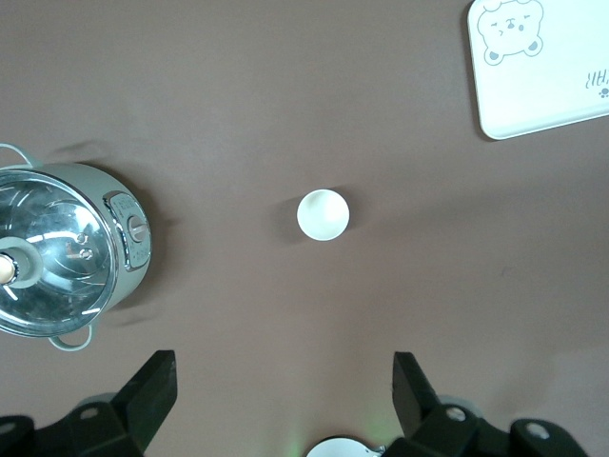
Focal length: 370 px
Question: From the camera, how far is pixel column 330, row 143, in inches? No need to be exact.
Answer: I'd say 24 in.

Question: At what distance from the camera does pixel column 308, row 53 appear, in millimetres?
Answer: It's roughly 581 mm from the lens.

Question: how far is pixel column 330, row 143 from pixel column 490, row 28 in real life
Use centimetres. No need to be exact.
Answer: It comes to 30 cm.

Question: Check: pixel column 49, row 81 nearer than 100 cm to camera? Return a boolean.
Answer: True

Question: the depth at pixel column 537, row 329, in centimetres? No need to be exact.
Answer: 68 cm.

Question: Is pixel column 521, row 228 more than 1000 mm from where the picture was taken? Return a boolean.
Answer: False

